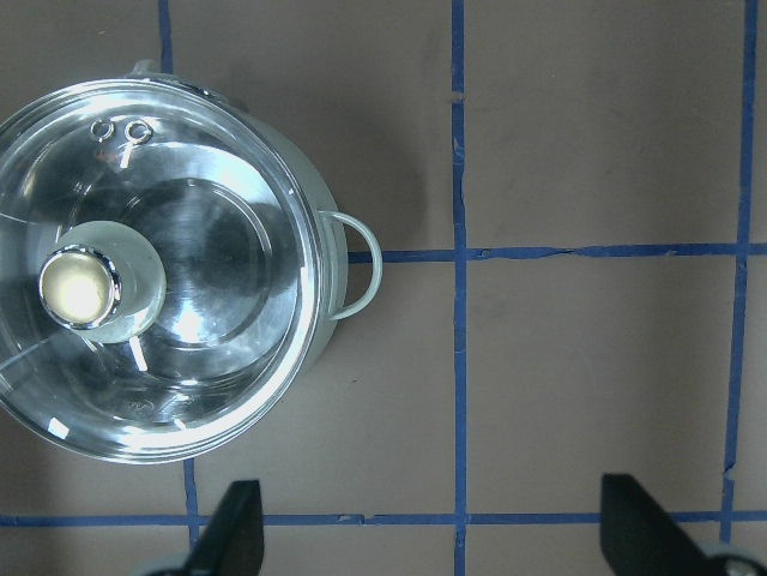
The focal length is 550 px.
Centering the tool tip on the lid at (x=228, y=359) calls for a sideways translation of 13 centimeters left.
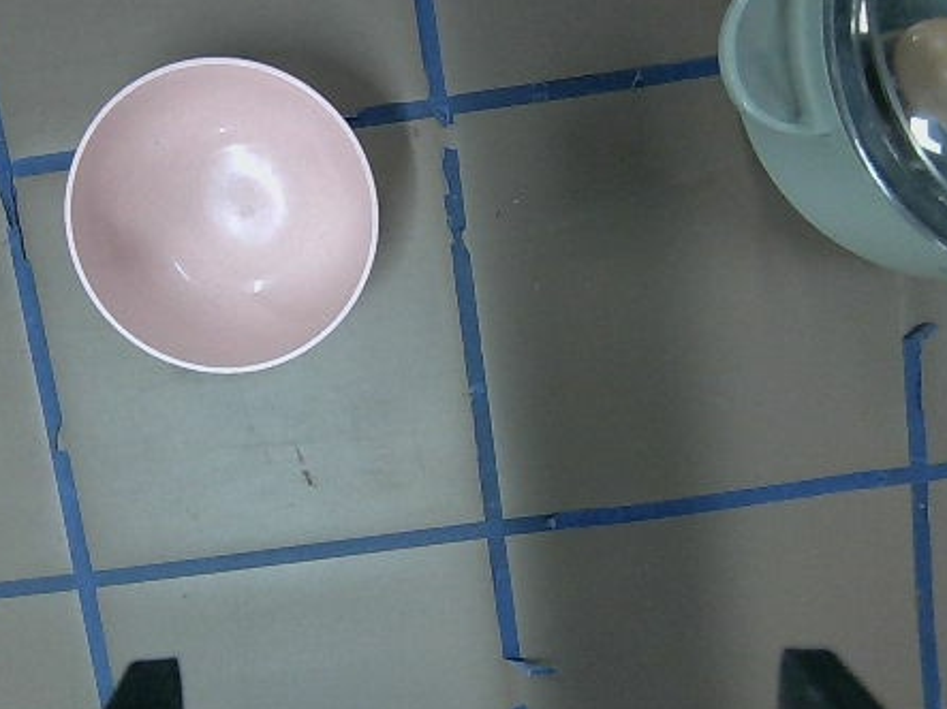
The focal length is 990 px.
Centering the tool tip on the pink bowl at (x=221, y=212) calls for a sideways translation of 11 centimeters left.
